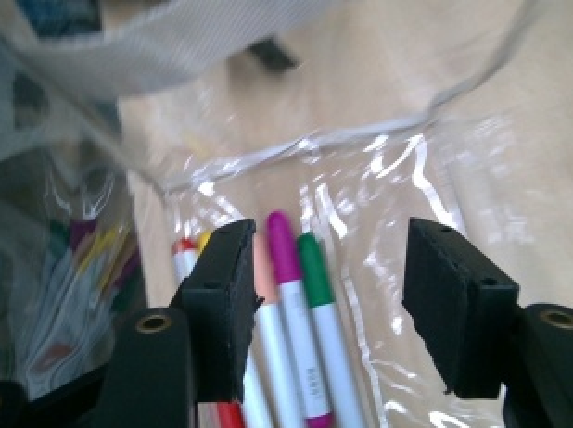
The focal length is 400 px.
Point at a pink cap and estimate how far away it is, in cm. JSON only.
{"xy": [280, 238], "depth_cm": 25.6}
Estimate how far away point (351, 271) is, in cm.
26.7
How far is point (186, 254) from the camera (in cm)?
25.1
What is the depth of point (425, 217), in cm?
27.7
